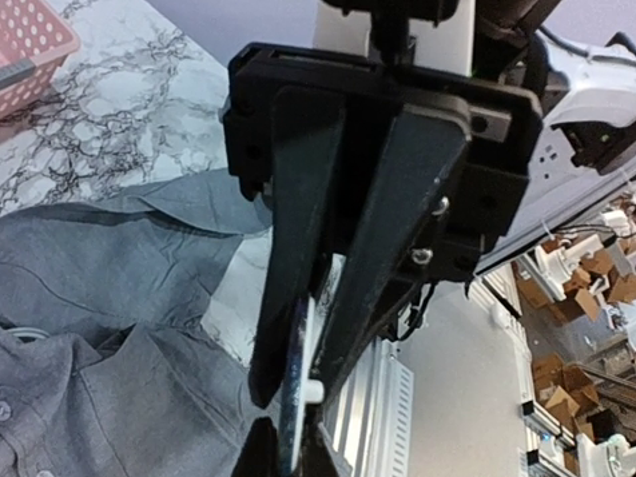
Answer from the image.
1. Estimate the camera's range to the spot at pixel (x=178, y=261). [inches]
Looks like 15.6 in.
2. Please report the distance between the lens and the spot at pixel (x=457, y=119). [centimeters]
Roughly 11.0 cm from the viewpoint.
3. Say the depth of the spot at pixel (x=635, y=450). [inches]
Maybe 31.3 in.
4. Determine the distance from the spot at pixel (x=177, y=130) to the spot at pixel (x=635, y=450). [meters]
Looks like 1.120 m.
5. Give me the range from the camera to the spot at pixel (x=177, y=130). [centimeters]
I'd estimate 48.9 cm.
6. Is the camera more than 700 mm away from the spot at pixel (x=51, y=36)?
No.
